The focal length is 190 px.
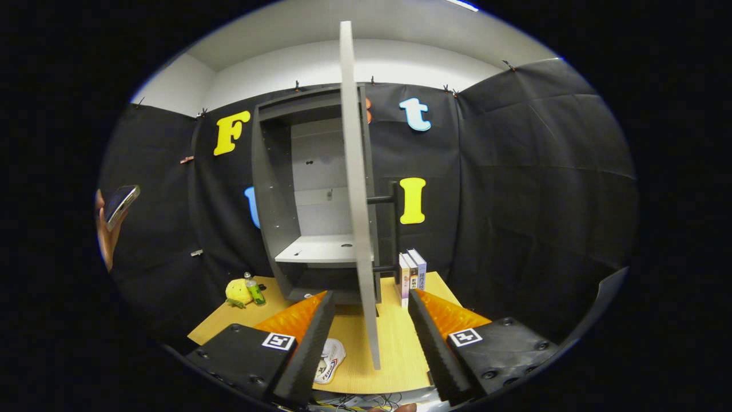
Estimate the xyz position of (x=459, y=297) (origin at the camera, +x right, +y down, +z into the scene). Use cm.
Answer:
(63.2, 69.1, 110.6)

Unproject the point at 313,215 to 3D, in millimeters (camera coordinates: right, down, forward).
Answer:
(-262, 10, 822)

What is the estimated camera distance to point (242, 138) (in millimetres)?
786

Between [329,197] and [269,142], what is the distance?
0.378 m

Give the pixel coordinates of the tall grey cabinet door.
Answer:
(355, 189)

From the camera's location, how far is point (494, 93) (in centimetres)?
58.8

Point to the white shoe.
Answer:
(330, 359)

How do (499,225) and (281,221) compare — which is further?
(499,225)

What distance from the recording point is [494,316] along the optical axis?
0.748m

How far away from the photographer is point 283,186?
66.8 cm

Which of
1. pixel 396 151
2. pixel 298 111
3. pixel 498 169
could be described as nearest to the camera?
pixel 298 111

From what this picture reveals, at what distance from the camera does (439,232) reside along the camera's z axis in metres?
1.093

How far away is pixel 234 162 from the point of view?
80.6 centimetres

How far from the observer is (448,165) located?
1011mm

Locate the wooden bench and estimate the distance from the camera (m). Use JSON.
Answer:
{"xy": [400, 349], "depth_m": 0.433}

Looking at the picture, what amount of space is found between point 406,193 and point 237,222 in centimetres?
97.9

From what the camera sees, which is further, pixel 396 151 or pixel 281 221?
pixel 396 151

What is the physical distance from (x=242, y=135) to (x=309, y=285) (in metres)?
0.970

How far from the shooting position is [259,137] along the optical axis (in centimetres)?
45.4

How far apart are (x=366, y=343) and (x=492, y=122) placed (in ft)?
4.012
